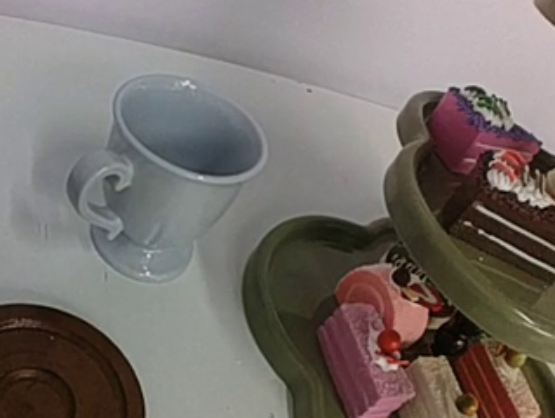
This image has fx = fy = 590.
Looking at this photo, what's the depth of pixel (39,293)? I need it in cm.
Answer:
30.2 cm
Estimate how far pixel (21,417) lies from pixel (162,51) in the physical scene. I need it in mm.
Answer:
388 mm
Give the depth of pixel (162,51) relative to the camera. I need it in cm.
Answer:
54.2 cm
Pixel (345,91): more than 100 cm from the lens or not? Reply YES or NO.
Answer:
NO
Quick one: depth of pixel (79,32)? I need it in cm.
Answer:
50.6 cm
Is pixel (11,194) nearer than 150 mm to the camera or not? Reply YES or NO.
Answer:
NO
